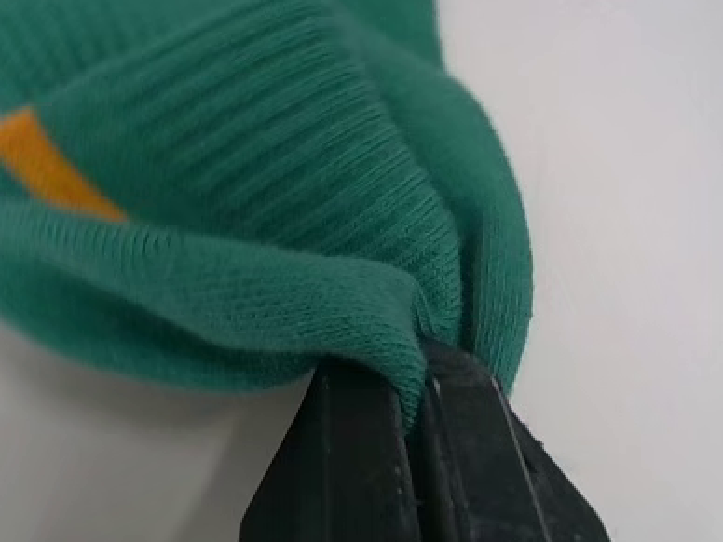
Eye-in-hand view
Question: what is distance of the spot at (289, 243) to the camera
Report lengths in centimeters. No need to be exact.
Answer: I'd say 10 cm.

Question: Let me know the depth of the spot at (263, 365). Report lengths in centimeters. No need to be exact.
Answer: Estimated at 9 cm.

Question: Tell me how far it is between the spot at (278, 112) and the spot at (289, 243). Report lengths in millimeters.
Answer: About 17 mm.

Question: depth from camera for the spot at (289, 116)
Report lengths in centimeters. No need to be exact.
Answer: Estimated at 10 cm.

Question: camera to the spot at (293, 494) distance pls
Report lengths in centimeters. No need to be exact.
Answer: Approximately 6 cm.

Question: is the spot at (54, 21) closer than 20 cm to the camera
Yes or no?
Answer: Yes.

